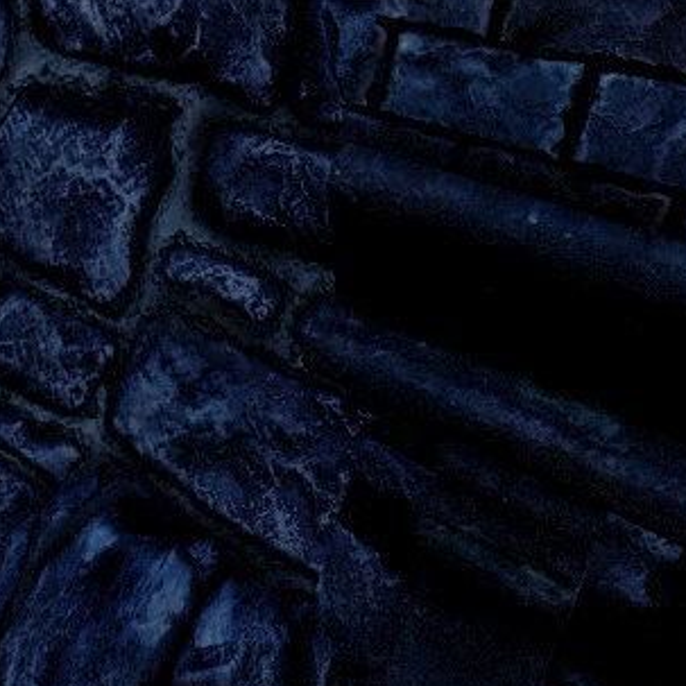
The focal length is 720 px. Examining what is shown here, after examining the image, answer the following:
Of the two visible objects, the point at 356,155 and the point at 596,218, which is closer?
the point at 596,218

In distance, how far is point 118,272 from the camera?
7.77ft

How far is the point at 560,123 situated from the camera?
1.31 meters

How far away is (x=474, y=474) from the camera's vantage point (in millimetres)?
1539

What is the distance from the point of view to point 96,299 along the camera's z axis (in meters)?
2.42

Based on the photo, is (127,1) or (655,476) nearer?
(655,476)

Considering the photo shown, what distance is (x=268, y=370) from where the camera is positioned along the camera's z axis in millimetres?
2187

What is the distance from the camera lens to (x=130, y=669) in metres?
1.99

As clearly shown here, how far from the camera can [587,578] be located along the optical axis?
1917 millimetres

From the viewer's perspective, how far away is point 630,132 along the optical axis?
1.27 meters

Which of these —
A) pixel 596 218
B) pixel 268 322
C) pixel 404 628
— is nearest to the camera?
pixel 596 218

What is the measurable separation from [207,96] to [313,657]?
1.65 metres

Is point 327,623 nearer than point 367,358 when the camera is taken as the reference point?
No

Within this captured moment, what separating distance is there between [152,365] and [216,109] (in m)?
0.85

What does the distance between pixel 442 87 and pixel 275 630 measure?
1.58 metres

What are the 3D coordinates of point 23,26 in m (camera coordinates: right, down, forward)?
(-1.17, -1.16, 2.40)

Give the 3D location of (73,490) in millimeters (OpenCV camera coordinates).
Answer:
(-903, 467, 2464)

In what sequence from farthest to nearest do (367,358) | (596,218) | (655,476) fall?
(367,358)
(655,476)
(596,218)

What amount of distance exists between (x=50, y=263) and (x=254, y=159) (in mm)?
904

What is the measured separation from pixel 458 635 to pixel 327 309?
33.1 inches

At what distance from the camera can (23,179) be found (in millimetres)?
2489

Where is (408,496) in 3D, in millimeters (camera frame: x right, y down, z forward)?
(164, 388, 2074)

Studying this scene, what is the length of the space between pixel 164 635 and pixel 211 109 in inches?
58.4
